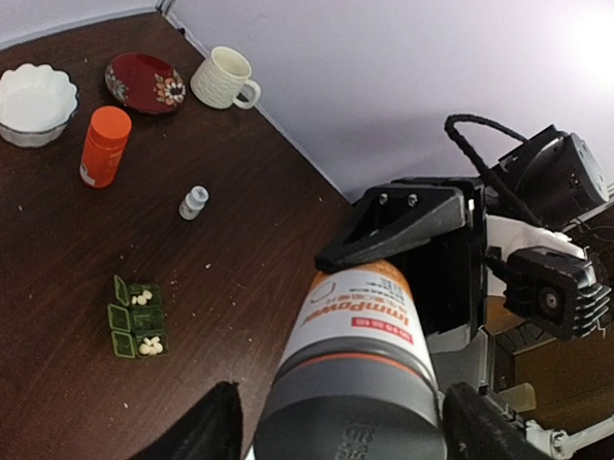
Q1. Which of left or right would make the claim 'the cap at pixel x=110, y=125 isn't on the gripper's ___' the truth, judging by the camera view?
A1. right

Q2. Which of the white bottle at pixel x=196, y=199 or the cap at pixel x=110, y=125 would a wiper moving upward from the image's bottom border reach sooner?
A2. the white bottle

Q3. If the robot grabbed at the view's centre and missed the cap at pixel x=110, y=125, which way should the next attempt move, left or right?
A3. left

